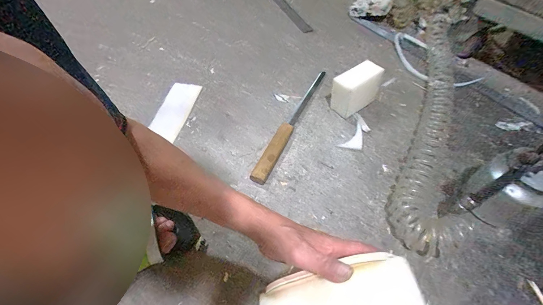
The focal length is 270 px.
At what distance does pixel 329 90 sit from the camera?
0.69 metres

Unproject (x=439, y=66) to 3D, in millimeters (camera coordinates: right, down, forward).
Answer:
(492, -252, 776)

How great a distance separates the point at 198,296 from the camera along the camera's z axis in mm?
423

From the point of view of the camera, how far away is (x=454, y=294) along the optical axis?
1.392 feet

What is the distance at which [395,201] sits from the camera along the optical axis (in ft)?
1.67

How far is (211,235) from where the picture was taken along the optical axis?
0.48 m

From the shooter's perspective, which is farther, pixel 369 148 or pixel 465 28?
pixel 465 28

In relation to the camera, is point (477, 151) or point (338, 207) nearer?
point (338, 207)

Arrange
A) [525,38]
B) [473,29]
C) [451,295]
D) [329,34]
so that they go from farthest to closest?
[329,34]
[473,29]
[525,38]
[451,295]

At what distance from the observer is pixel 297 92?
70.5 cm

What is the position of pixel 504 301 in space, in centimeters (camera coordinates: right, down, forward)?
(36.5, 23.4, 41.6)

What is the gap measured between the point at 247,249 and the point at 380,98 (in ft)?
1.65

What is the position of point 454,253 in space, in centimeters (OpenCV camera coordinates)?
(31.1, 17.1, 45.1)

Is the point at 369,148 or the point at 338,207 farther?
the point at 369,148

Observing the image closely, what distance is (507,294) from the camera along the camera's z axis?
1.386 ft

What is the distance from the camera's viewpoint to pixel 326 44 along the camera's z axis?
1.11m

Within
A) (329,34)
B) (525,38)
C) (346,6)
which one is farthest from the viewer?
(329,34)

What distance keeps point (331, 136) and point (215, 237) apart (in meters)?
0.34

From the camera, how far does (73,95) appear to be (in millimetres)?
303

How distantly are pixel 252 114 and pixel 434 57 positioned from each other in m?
0.56

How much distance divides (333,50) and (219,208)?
1.01 meters

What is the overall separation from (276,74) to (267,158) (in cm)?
33.1

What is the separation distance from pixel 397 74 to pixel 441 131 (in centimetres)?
22.2
